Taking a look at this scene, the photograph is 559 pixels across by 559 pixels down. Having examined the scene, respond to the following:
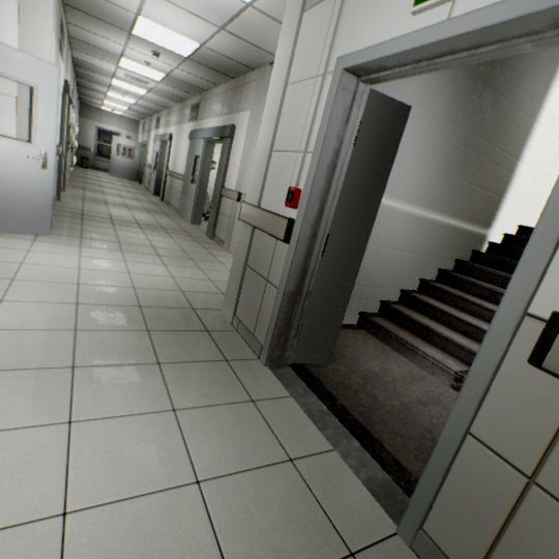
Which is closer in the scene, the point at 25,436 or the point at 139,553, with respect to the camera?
the point at 139,553

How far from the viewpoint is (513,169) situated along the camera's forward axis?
4.60 m

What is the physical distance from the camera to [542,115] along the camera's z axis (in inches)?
177

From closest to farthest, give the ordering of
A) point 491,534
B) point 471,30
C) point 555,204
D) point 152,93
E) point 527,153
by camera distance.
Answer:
1. point 555,204
2. point 491,534
3. point 471,30
4. point 527,153
5. point 152,93

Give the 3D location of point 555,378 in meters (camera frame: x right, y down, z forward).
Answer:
(0.89, 0.32, 1.04)

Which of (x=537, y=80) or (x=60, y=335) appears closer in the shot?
(x=60, y=335)

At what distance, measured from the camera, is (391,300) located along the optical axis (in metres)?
4.31

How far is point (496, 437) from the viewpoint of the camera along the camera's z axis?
1.17 m

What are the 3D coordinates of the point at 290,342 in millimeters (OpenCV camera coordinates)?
(87, 497, 2586)

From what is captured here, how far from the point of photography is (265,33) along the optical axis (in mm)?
4679

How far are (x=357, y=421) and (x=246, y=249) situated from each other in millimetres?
1697

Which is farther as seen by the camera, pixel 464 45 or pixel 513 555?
pixel 464 45

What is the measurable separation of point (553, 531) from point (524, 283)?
2.59ft

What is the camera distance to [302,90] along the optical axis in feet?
8.21

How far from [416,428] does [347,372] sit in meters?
0.71

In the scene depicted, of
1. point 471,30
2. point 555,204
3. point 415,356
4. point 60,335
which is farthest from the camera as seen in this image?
point 415,356

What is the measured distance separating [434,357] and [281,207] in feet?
6.81

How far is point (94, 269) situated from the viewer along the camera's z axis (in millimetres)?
3741

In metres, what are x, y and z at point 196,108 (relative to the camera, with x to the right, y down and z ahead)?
(-2.32, -4.75, 9.46)

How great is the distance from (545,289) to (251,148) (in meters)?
5.74

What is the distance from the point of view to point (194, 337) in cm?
275

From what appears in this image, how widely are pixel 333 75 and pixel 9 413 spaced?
260cm

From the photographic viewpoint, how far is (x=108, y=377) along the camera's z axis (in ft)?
6.55
